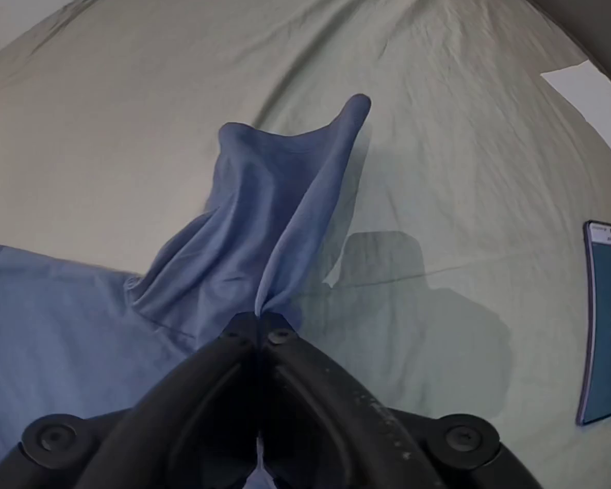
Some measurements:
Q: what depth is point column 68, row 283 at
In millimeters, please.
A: About 202 mm
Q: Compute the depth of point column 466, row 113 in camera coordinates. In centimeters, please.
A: About 22.8 cm
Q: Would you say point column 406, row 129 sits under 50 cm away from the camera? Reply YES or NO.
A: YES
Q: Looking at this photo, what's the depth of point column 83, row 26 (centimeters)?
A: About 44.7 cm
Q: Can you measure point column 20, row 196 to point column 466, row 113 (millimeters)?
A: About 520 mm
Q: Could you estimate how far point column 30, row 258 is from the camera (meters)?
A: About 0.215 m
